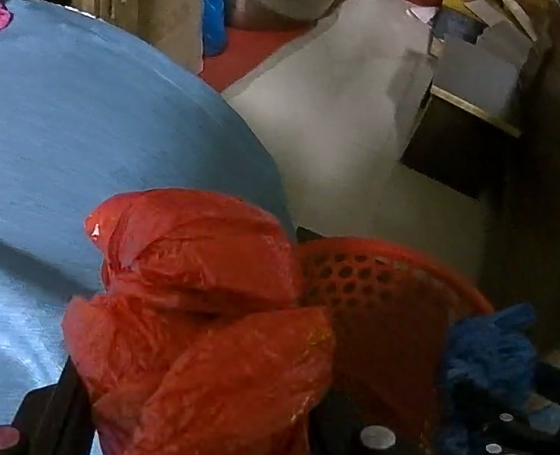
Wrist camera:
What's the z-distance of the point at (400, 18) from the camera?
Somewhere near 163.2 cm.

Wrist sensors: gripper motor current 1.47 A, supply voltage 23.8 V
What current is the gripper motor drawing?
The gripper motor is drawing 1.47 A.

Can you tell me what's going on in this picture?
A crumpled red plastic bag is in front of the camera, beside a blue surface and a red basket, with a pale floor and some boxes behind.

How far off is the pale floor @ (347, 98) from whoever took this picture?
Roughly 115.6 cm from the viewpoint.

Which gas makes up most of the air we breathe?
Nitrogen

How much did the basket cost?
The photo can't tell me that

For this image, determine the depth of the point at (166, 370).
Around 8.9 cm.

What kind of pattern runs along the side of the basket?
Rows of small holes

